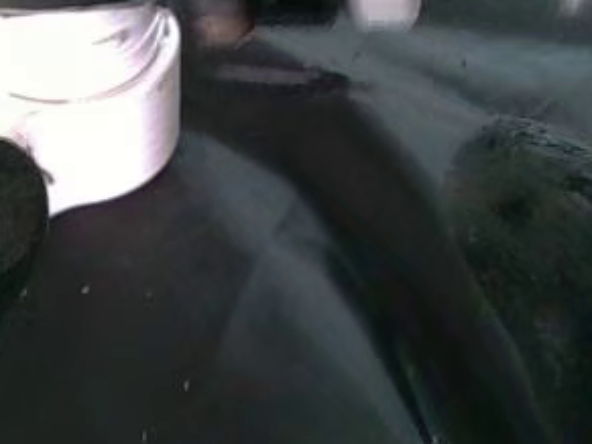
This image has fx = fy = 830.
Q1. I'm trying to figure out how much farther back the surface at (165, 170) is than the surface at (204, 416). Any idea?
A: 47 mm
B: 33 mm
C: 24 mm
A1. A

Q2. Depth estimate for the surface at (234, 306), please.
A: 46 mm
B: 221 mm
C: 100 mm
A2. B

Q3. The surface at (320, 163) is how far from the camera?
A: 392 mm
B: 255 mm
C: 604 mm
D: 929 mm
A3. B

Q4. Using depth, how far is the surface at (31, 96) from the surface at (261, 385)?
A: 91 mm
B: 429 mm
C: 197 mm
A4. A

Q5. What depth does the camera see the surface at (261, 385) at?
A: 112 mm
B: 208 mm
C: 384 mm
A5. B

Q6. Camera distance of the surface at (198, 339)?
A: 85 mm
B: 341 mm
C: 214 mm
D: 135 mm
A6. C

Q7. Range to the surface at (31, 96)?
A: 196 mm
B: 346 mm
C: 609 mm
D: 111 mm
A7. A

